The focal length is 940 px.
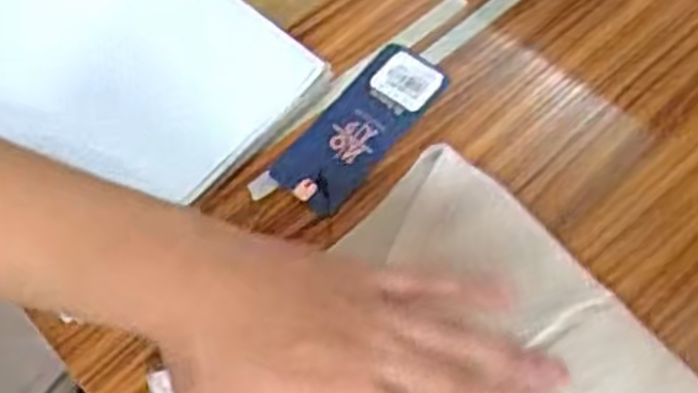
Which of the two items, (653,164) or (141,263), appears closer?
(141,263)

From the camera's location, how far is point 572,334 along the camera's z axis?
48.6 centimetres

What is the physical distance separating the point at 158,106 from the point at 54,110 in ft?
0.224

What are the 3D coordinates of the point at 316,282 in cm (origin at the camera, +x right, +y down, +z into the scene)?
(-1.5, 3.8, 42.0)

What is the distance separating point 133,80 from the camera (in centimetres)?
56.7

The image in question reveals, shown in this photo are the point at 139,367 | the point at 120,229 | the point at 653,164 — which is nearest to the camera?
the point at 120,229

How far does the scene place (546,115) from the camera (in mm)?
558

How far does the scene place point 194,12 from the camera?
1.853 ft

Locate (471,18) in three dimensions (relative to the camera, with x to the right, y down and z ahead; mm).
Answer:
(76, -111, 592)

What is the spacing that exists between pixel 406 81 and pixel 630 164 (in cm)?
13.8

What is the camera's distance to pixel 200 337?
399mm

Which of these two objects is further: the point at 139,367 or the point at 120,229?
the point at 139,367

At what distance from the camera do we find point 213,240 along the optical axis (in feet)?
1.365

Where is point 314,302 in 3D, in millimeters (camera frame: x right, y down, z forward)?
(-15, 47, 414)

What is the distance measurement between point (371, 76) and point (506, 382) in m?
0.226

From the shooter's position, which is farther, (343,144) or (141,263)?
(343,144)

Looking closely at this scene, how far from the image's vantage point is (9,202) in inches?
14.99

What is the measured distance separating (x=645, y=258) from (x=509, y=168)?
0.291 feet

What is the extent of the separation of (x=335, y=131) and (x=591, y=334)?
184 mm

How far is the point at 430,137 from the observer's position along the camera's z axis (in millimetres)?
556

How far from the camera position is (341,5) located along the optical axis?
1.966 ft

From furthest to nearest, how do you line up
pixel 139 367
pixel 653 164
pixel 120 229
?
pixel 653 164, pixel 139 367, pixel 120 229

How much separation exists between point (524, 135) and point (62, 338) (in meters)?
0.284
